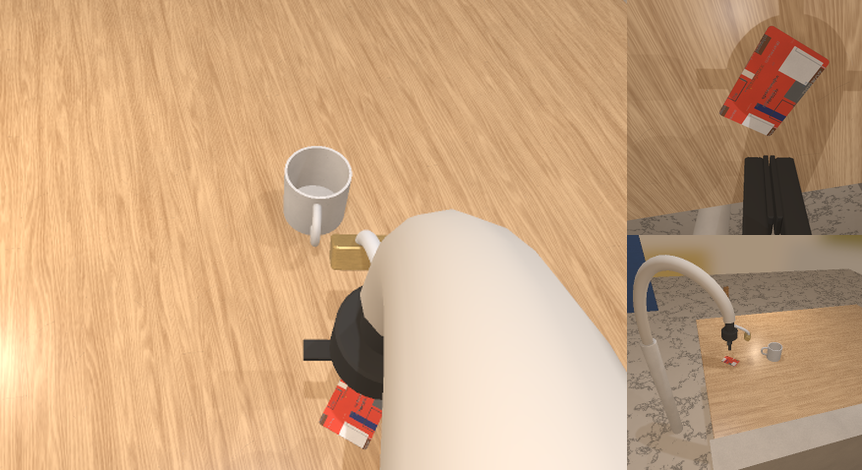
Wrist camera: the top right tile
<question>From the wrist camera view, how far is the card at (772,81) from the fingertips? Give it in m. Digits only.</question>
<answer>0.075</answer>
